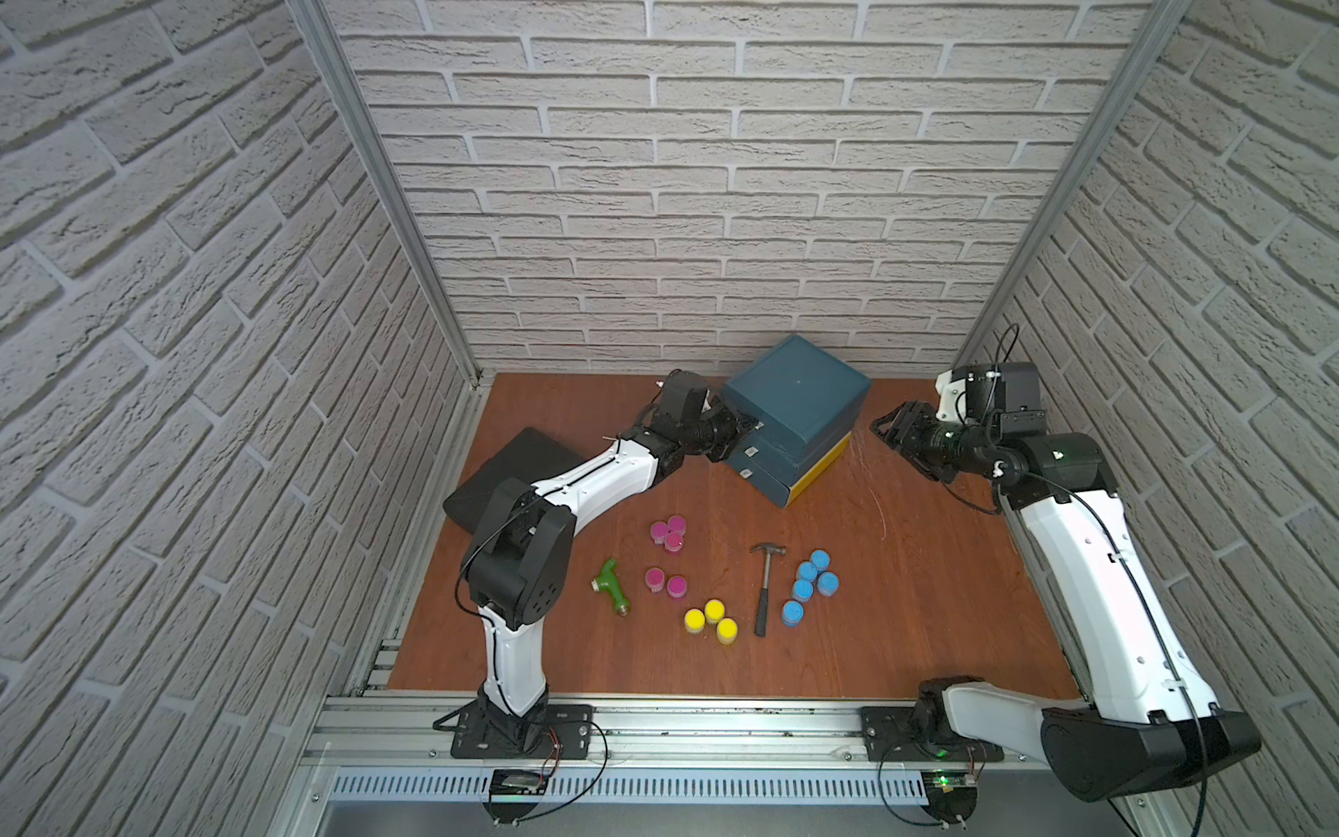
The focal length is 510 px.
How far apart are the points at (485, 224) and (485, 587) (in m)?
0.740
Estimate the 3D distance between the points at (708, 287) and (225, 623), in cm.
93.3
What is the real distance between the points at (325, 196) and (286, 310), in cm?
20.3
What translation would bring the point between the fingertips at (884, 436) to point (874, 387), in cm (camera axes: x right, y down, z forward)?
5.8, -8.5, 19.5
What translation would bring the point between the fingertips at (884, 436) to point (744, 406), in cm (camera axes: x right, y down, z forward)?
-18.7, -4.9, 14.6
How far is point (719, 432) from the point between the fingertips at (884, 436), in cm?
24.3
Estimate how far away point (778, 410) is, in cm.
86.8
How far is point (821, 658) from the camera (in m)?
0.831
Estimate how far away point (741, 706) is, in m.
0.792
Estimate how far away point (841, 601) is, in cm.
88.8
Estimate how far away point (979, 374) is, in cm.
53.9
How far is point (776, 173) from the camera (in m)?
0.898
